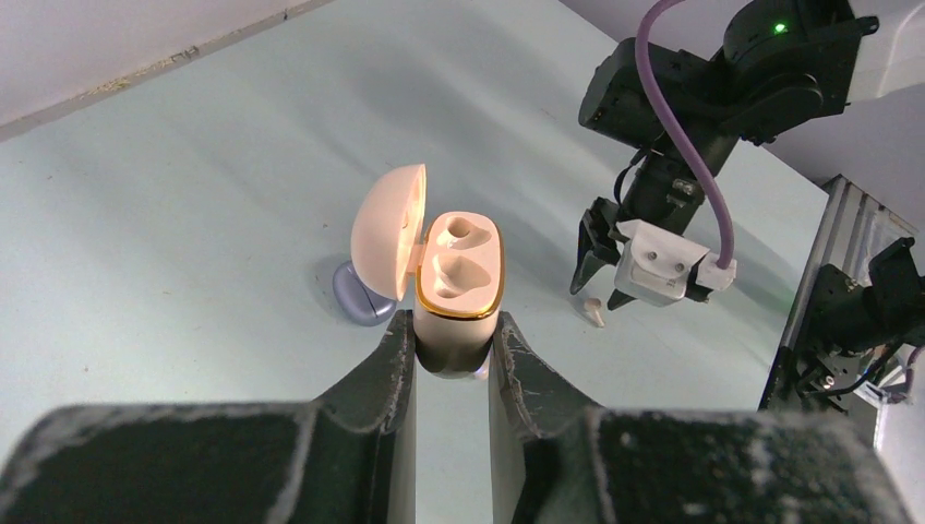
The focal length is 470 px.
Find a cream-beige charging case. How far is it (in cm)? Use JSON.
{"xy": [454, 261], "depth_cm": 11.4}
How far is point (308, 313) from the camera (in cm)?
41.1
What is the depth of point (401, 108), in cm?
55.8
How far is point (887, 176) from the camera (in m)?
0.702
